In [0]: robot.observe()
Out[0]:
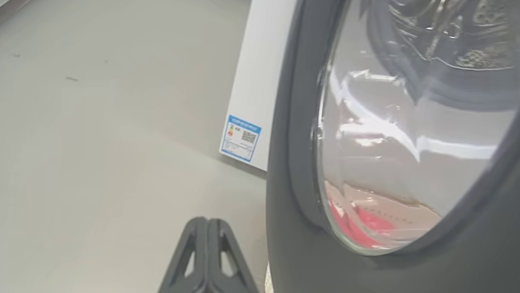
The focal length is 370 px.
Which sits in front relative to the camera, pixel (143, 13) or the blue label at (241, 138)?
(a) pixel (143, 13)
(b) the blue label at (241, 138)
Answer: (b) the blue label at (241, 138)
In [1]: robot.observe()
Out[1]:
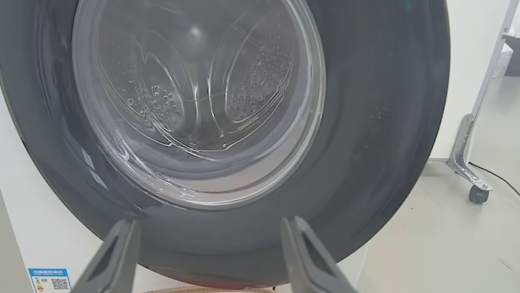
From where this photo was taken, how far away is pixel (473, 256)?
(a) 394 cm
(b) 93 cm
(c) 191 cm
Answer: (b) 93 cm
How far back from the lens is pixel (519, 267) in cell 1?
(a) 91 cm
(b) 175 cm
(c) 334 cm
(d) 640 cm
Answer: (a) 91 cm
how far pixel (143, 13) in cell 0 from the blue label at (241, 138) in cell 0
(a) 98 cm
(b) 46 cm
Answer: (b) 46 cm
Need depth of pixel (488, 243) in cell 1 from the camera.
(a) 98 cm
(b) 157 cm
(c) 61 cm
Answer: (a) 98 cm
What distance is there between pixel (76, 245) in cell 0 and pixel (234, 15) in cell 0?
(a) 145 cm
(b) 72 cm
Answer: (b) 72 cm
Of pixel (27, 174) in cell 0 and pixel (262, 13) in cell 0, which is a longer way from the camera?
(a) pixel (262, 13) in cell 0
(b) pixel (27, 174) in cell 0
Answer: (b) pixel (27, 174) in cell 0
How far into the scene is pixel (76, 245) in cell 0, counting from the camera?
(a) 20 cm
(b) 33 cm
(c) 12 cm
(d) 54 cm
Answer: (d) 54 cm
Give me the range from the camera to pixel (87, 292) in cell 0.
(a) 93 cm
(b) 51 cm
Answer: (b) 51 cm
